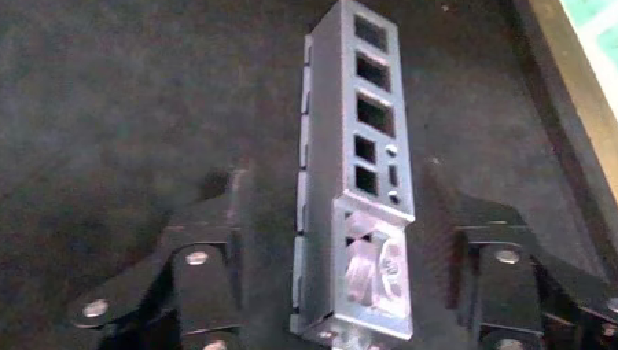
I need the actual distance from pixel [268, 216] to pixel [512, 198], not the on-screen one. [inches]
5.0
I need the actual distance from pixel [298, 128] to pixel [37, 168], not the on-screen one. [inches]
3.3
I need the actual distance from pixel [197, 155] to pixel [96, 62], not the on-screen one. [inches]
1.5
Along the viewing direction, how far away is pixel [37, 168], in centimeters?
14.5
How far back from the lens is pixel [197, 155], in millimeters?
172
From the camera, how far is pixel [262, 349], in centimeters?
15.6
